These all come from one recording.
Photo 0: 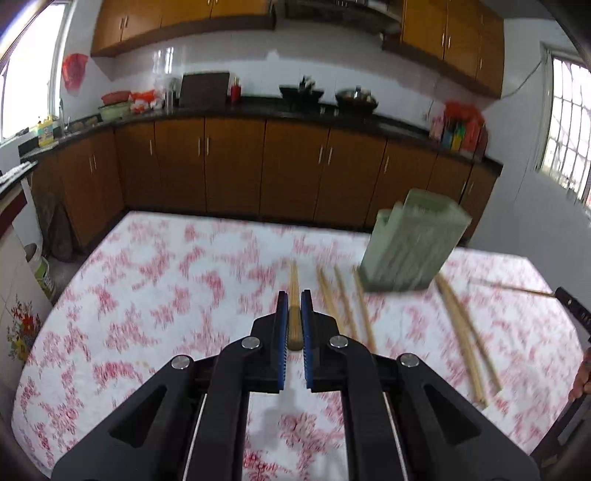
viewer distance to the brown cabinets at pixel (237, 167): 4.4 ft
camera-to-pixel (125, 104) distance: 4.1 ft
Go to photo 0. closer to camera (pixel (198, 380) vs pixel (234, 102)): Pixel (198, 380)
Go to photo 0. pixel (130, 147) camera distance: 3.9 ft
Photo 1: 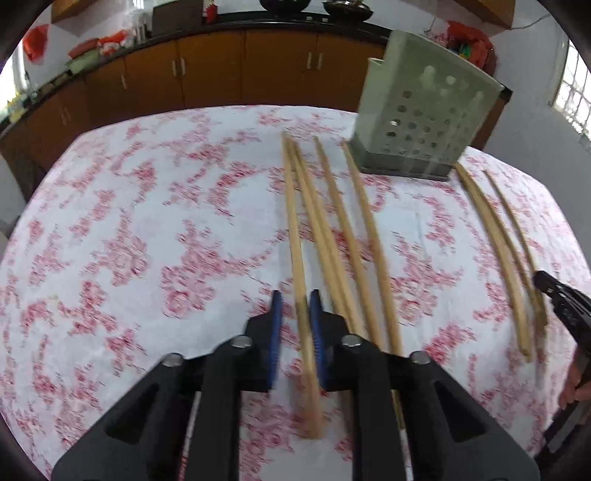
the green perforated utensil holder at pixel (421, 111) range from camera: 0.5 ft
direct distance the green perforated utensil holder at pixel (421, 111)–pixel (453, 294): 0.5 ft
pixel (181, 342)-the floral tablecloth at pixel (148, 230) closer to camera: Pixel (181, 342)
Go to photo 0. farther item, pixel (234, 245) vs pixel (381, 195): Pixel (381, 195)
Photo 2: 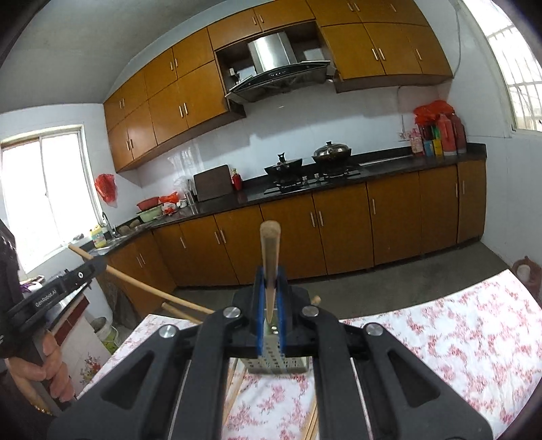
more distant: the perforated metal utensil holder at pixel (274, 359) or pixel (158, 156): Pixel (158, 156)
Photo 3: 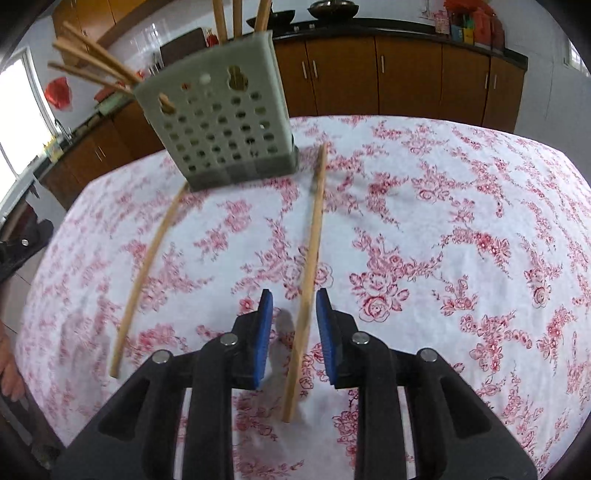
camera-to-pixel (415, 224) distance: 0.5 ft
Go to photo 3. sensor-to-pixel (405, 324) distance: 0.4 ft
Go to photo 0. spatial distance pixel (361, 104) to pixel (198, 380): 5.4 ft
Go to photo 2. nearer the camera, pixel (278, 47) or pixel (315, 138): Pixel (278, 47)
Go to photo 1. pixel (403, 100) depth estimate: 0.5 ft
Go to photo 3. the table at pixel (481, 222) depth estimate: 0.5 ft
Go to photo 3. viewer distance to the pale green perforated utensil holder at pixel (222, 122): 0.6 ft
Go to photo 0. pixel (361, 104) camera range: 4.2 ft
